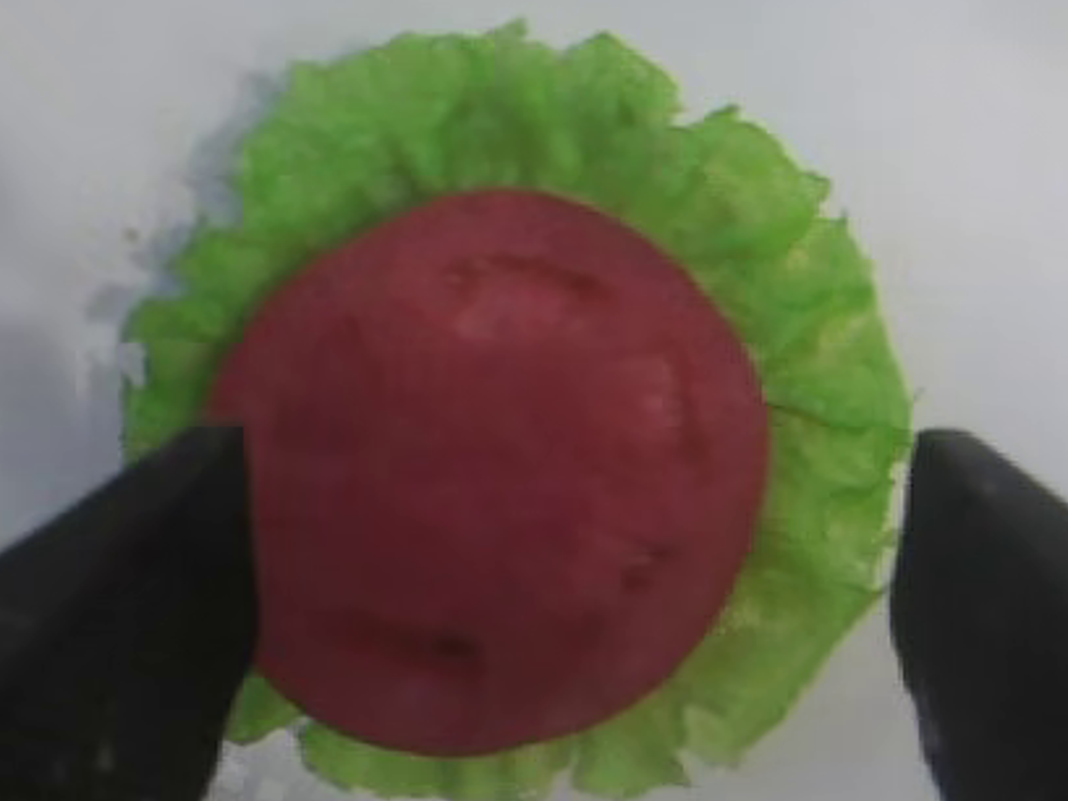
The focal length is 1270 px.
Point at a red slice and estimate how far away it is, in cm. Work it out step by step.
Location: (501, 407)
Endpoints: (446, 197), (551, 736)
Size in pixels = √((551 - 446)² + (736 - 197)²) = 549 px
True size ≈ 7.9 cm
Depth = focal length × true size / size in pixels = 1270 × 7.9 / 549 = 18.3 cm
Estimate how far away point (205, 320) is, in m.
0.190
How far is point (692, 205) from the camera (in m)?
0.192
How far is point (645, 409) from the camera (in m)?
0.177
